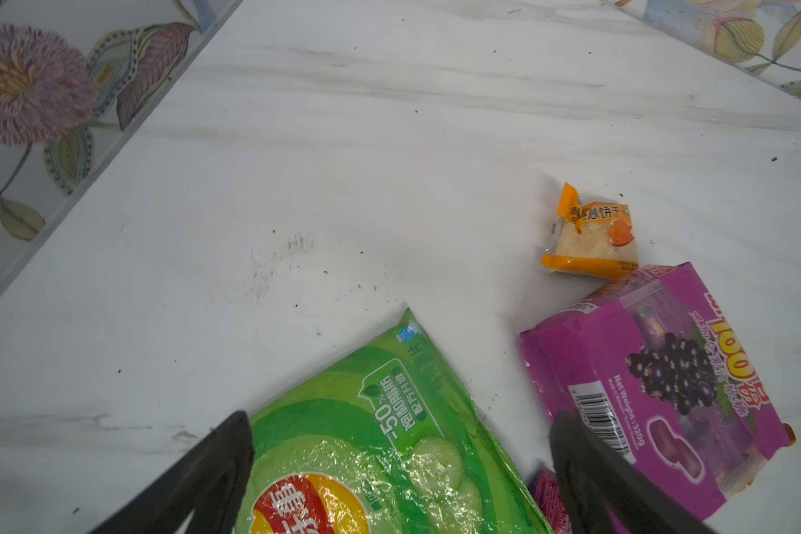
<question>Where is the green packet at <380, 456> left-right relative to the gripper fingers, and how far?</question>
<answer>Left 0.5 inches</answer>
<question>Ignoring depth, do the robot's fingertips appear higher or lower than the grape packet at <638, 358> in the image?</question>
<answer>Lower</answer>
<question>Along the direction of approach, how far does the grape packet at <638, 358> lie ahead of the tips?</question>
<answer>3.6 inches</answer>
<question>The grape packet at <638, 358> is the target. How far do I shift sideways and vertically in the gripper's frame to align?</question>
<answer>Right 6.4 inches and down 2.4 inches</answer>
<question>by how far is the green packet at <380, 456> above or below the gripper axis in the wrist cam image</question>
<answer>Down 4.5 inches</answer>
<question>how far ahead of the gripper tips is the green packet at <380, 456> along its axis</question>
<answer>2.5 inches</answer>
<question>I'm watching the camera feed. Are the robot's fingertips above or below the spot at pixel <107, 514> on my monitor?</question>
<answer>Above</answer>
